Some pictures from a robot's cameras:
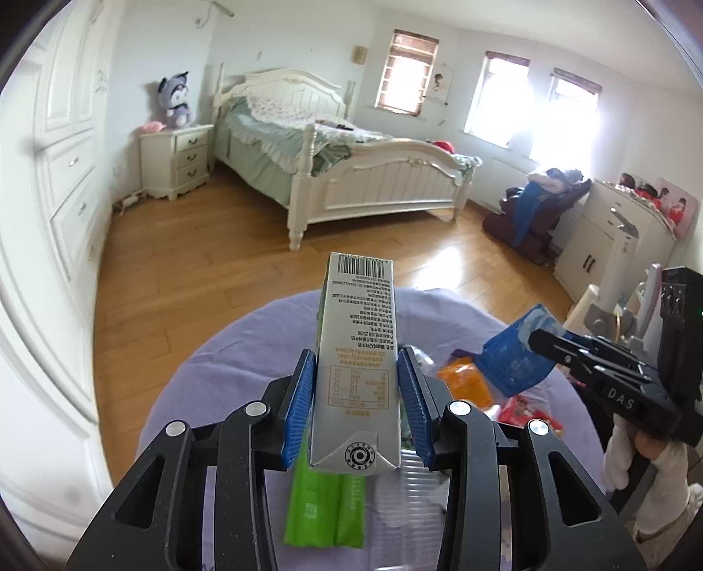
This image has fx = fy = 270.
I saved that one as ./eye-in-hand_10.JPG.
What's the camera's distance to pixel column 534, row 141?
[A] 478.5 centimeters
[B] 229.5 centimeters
[B]
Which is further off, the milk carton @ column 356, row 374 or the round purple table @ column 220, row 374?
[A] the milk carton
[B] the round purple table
[B]
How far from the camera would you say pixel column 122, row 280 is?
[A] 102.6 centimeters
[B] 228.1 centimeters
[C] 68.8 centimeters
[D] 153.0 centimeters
[A]
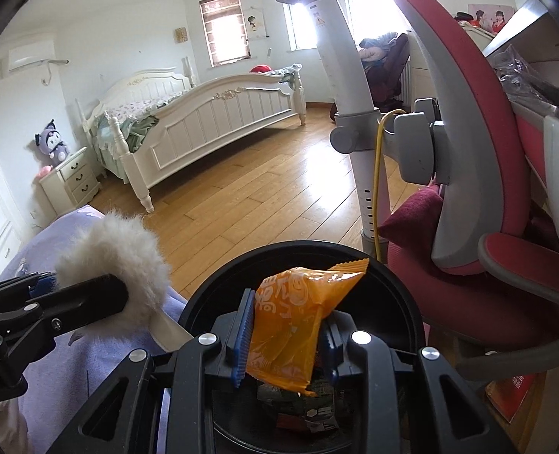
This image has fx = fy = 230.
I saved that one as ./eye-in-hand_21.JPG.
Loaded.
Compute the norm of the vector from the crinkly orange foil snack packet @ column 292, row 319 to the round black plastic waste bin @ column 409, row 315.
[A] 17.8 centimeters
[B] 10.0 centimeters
[A]
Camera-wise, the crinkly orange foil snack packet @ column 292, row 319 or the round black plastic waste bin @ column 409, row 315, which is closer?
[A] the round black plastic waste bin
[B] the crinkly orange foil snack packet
[B]
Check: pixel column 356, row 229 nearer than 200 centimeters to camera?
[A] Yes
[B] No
[A]
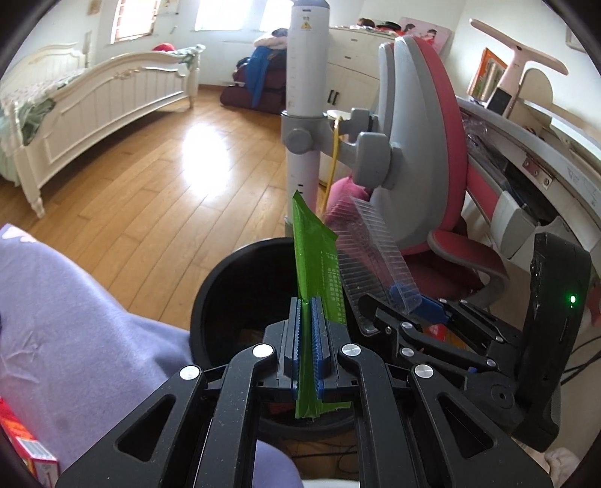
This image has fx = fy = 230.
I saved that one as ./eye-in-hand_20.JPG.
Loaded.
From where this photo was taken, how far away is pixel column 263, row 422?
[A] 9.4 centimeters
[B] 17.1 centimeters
[B]
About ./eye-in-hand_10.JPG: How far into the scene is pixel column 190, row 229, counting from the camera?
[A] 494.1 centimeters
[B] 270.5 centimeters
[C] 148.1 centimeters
[C]
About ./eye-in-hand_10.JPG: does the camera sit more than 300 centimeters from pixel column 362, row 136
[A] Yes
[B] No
[B]
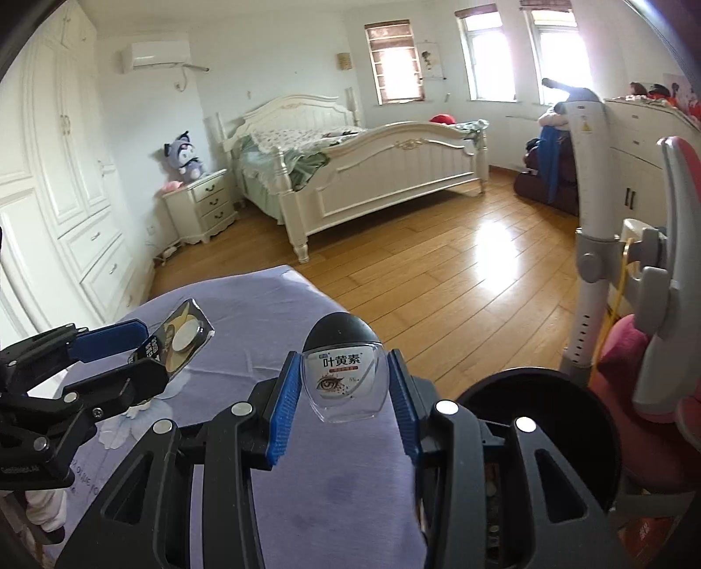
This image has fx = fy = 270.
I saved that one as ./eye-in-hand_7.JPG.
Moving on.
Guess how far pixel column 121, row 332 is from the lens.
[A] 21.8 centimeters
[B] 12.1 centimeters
[B]
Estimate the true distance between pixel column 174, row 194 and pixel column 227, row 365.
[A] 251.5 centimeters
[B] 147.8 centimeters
[A]
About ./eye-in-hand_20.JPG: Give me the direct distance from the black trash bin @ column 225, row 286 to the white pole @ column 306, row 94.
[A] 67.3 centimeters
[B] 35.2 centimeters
[B]
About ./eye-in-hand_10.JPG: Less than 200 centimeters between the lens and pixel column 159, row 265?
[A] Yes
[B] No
[A]
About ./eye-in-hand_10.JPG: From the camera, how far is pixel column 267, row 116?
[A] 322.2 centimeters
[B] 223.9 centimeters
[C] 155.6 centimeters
[B]
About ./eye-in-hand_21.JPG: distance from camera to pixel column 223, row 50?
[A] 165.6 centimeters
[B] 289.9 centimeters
[B]
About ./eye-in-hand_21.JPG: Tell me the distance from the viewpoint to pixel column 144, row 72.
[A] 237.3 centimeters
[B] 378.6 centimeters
[A]
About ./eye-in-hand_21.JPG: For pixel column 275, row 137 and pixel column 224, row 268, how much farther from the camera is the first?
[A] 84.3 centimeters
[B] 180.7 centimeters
[B]
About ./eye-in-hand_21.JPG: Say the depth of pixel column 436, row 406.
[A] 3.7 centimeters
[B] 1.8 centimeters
[A]
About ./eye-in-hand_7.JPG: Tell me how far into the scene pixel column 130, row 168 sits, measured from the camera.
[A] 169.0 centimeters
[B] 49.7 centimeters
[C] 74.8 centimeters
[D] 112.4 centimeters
[A]
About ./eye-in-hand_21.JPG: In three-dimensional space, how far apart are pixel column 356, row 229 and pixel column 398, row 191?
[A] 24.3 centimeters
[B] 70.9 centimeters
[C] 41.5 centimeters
[C]
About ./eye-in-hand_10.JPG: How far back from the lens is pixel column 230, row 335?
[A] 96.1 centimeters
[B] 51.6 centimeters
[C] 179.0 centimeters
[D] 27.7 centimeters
[D]
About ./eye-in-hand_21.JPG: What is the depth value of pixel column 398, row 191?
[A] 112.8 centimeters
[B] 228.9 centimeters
[A]
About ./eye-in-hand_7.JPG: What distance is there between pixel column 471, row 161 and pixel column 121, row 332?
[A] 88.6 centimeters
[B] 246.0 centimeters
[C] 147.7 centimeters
[B]
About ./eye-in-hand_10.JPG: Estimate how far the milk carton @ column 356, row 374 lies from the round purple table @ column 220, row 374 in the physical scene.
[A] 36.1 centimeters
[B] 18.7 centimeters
[B]
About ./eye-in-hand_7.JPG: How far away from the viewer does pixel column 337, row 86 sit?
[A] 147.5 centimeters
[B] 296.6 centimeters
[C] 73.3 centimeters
[B]
